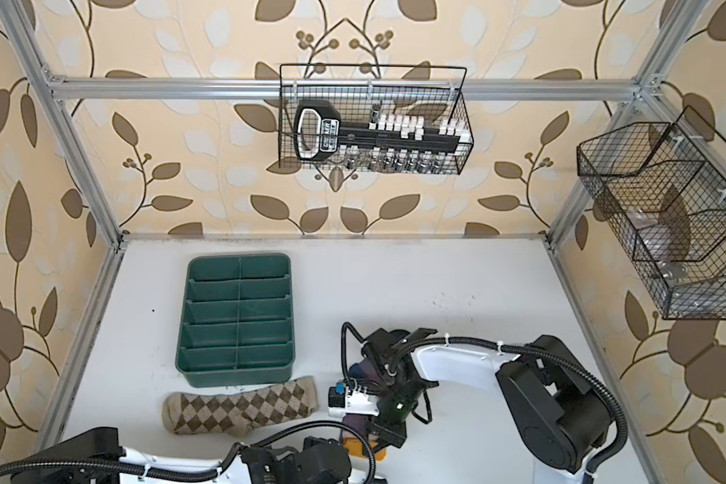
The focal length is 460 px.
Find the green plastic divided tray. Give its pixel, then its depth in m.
(236, 327), 0.970 m
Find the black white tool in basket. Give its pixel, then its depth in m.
(320, 134), 0.851 m
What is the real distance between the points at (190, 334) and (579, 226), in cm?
100.1
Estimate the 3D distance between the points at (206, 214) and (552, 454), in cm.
95.1
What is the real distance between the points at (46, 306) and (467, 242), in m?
1.013
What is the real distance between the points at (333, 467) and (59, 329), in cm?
72.3
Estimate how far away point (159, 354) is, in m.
1.008
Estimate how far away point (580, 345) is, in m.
1.031
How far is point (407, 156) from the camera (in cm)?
89.1
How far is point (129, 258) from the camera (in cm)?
120.6
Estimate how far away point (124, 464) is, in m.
0.467
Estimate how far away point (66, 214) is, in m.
1.055
